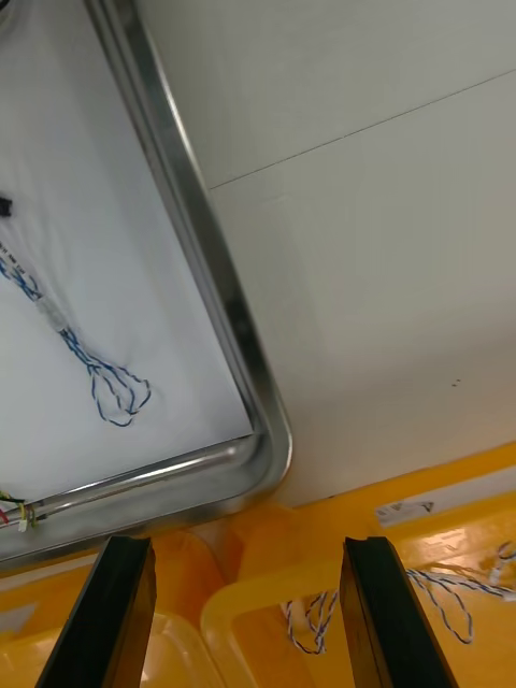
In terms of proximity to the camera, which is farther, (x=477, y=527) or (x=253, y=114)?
(x=253, y=114)

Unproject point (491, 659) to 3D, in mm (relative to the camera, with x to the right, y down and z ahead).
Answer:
(155, 202, 269)

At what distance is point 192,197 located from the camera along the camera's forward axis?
0.600 feet

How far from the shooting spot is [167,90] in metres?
0.17

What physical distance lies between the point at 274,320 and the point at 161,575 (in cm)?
15.0

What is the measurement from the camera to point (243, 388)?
230 mm

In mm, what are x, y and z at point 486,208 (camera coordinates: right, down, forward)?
(118, -67, 208)

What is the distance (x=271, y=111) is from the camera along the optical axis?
0.20 metres

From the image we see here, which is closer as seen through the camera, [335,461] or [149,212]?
[149,212]

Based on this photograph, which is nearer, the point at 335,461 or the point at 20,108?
the point at 20,108

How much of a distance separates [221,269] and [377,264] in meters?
0.08

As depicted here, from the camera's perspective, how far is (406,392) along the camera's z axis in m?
0.23

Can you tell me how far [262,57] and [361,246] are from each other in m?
0.10

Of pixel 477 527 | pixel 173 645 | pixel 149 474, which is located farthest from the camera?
pixel 149 474

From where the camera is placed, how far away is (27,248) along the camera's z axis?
21.9cm

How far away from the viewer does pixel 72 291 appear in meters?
0.22

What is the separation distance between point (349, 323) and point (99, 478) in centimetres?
17.0

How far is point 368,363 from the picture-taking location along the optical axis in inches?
9.06

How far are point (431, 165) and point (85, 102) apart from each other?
170mm

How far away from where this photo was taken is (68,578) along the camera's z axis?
0.26 metres

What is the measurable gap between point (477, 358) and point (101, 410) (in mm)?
209

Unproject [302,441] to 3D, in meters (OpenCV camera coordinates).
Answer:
(0.031, 0.056, 0.242)

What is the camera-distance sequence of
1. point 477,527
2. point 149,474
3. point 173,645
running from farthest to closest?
point 149,474 > point 173,645 > point 477,527
